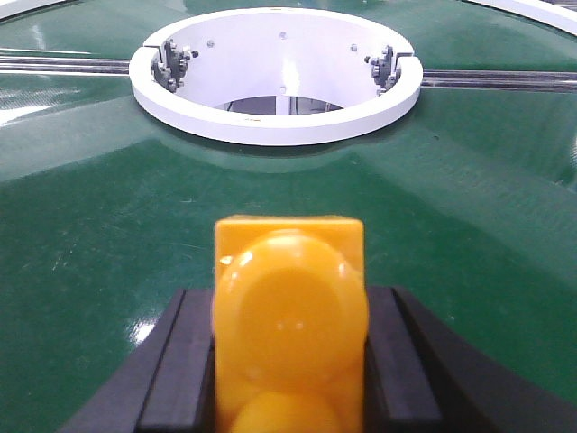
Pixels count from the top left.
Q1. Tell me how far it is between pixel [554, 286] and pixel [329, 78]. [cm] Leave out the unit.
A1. 85.5

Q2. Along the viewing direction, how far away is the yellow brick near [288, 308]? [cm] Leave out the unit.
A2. 8.2

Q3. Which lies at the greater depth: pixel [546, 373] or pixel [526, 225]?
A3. pixel [526, 225]

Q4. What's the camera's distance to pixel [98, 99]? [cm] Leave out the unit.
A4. 82.8

